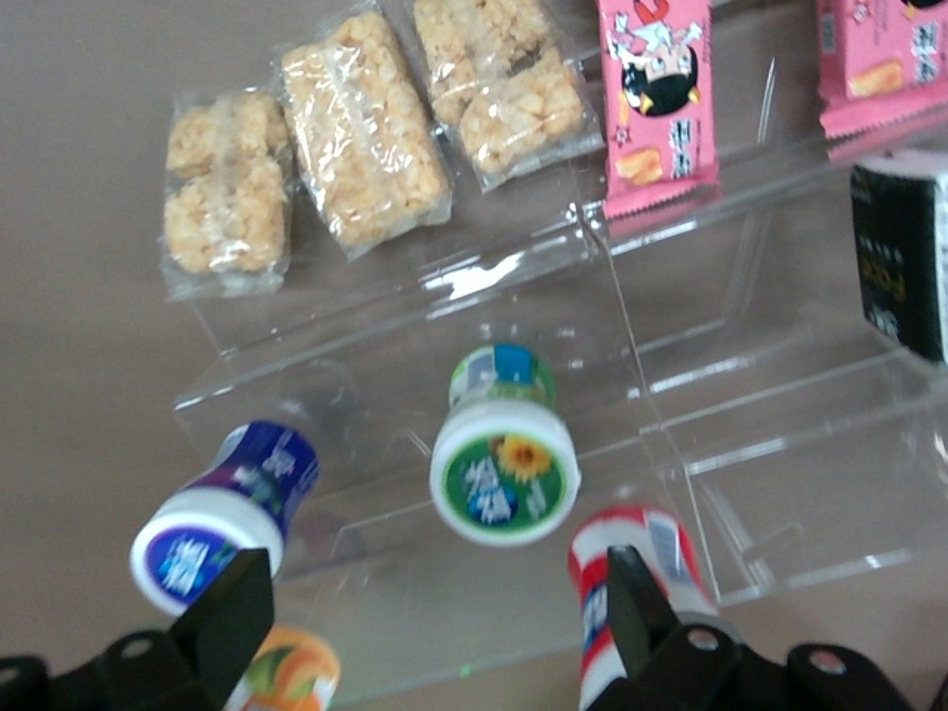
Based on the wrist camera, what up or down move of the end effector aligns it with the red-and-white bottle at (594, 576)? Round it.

down by 4cm

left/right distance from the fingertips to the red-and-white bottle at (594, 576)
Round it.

right by 5cm

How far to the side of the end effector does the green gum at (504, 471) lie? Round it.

right by 2cm

